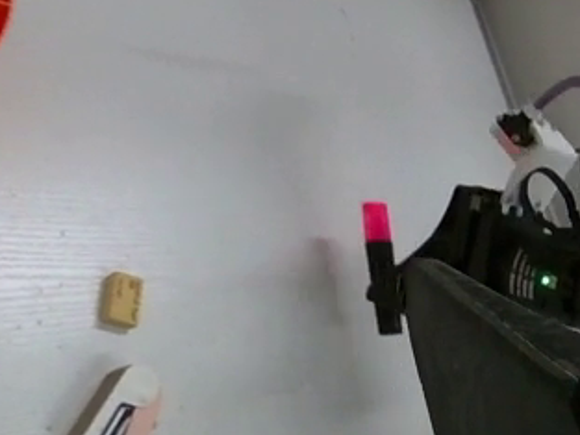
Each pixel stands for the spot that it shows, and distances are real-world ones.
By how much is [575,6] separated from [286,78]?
462 mm

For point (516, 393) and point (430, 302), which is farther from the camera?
point (430, 302)

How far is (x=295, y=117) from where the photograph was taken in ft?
2.124

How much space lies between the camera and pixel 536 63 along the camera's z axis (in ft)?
3.153

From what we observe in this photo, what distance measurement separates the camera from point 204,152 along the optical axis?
1.846 feet

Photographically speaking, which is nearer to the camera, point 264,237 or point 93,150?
point 93,150

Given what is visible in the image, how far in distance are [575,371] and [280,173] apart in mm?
525

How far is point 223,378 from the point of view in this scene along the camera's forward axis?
1.661ft

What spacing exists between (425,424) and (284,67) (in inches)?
13.12

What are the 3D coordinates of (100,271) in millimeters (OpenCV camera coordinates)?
(-125, 35, 469)

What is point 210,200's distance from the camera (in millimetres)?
551

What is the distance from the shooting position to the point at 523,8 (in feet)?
3.194

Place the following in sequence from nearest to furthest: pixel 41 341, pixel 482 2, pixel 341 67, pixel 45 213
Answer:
pixel 41 341, pixel 45 213, pixel 341 67, pixel 482 2

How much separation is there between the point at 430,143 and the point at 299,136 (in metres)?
0.191

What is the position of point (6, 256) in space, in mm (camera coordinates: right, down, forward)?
(-173, 24, 429)

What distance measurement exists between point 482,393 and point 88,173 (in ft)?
1.356

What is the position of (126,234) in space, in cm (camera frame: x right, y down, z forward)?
(-11.3, 1.1, 49.2)

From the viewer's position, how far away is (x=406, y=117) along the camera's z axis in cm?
76.2

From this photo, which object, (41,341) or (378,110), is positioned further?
(378,110)

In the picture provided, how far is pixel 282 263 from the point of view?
0.578 metres

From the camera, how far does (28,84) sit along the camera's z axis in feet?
1.567

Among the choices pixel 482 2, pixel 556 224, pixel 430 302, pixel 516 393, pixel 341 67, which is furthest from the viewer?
pixel 482 2

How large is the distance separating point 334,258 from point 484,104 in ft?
1.184
